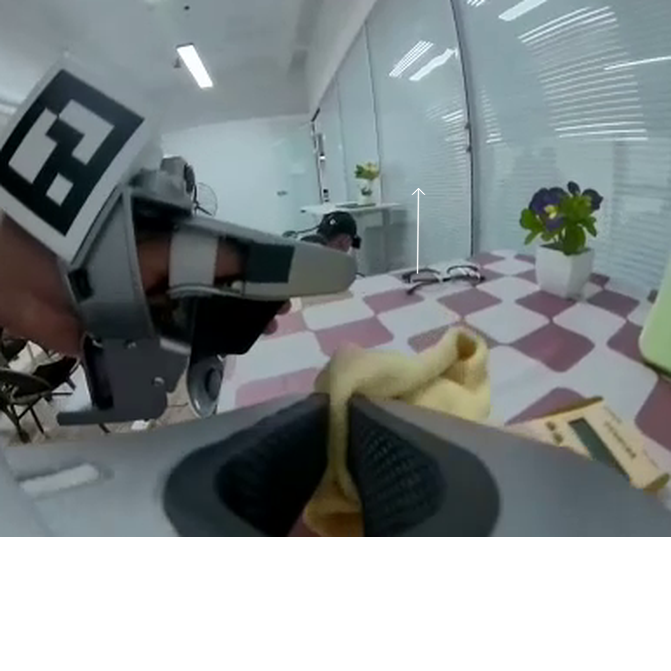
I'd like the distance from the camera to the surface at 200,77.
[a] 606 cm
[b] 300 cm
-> b
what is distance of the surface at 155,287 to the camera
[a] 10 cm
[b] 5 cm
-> a
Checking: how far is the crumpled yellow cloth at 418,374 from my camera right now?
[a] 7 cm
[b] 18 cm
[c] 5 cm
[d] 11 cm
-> d
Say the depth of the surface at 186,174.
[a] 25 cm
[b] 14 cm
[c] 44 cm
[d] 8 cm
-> b
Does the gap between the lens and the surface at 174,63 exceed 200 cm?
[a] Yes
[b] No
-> a
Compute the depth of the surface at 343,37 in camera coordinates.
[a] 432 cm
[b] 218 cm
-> b
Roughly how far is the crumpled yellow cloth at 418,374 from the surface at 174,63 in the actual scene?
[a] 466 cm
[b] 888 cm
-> a
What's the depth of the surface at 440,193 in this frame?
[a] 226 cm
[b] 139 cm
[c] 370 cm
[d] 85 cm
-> b
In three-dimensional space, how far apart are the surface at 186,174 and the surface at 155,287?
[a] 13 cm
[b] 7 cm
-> b
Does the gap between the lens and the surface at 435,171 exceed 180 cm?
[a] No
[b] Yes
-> a
